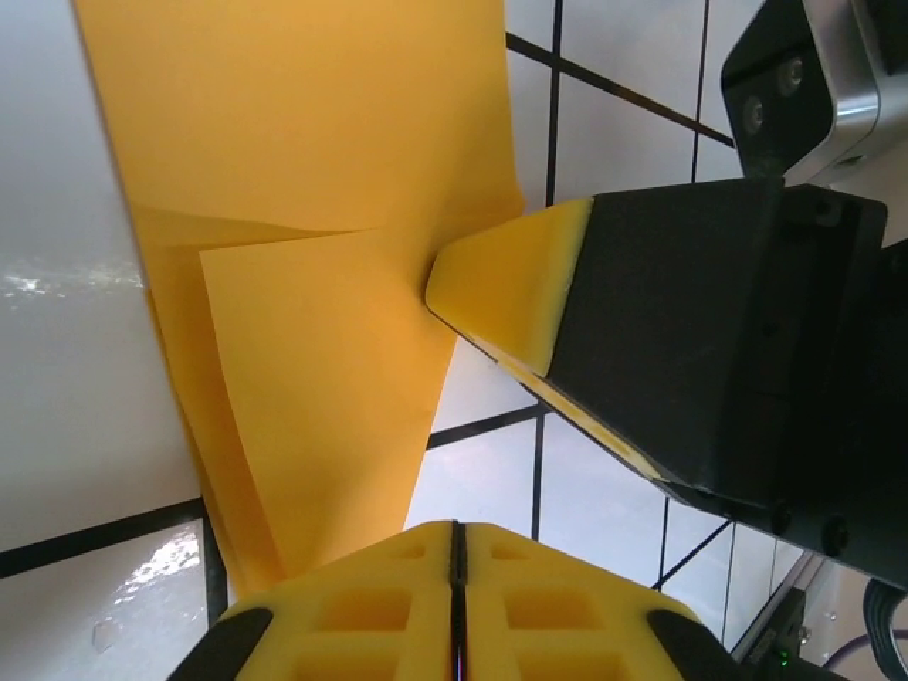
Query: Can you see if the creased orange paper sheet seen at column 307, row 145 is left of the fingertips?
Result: Yes.
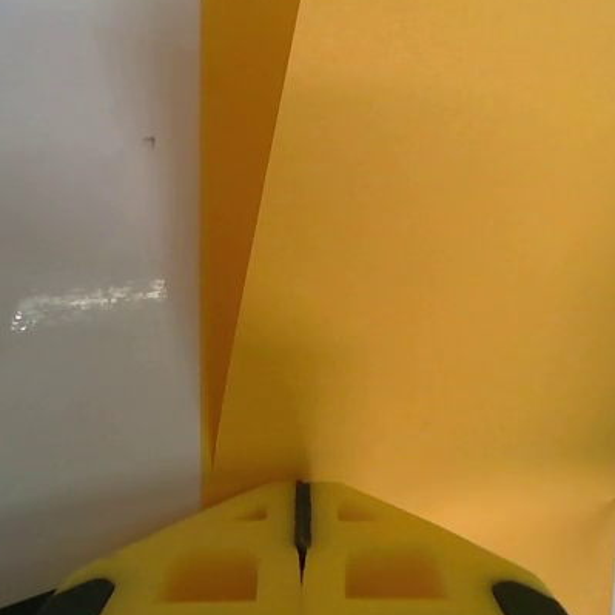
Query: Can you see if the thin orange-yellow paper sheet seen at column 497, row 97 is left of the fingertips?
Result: No.
